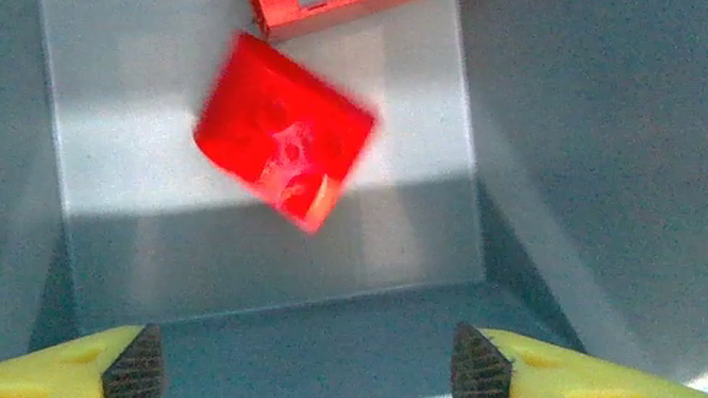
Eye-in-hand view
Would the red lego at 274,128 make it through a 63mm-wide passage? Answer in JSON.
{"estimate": true}
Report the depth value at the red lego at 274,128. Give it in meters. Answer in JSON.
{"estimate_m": 0.157}
